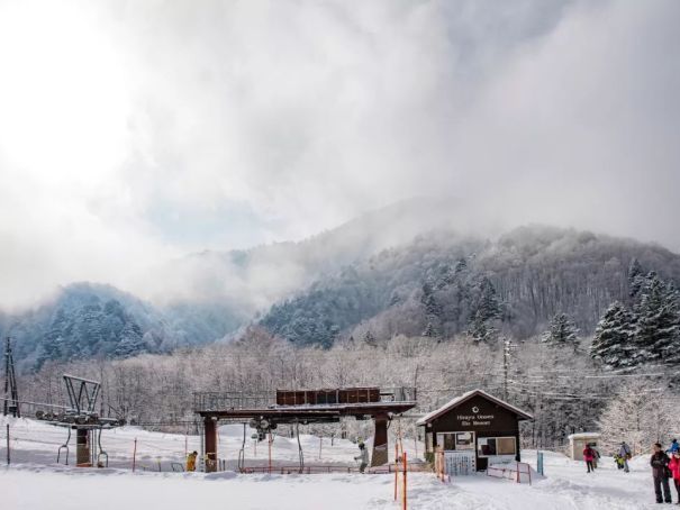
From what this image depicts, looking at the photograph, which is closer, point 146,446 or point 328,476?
point 328,476

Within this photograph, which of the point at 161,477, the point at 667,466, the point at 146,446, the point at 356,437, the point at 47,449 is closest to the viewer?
the point at 667,466

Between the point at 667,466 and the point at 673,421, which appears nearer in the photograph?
the point at 667,466

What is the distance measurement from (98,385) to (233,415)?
32.4ft

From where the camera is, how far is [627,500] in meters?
21.1

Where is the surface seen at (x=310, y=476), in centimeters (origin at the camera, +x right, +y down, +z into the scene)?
(-132, 1000, 2657)

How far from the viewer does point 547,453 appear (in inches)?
2050

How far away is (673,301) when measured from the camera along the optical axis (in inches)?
3117

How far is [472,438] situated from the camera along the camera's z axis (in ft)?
112

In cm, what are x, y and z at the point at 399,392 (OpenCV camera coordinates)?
(438, 1012, 4328)

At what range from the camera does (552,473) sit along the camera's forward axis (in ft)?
110

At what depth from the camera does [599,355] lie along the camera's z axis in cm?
7920

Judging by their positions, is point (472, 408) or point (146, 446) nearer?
point (472, 408)

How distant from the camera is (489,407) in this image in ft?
114

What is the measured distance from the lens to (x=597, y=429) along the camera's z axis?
239 ft

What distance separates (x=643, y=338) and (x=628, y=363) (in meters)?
3.68

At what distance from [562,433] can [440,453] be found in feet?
179

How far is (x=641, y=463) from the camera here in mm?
36775

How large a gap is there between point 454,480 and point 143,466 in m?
20.3

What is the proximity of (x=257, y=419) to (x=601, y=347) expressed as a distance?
56662 millimetres

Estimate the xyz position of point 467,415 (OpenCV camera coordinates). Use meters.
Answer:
(7.43, 9.37, 34.44)

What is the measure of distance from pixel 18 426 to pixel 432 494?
1947 inches

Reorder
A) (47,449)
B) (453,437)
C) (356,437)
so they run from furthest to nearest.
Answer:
1. (356,437)
2. (47,449)
3. (453,437)
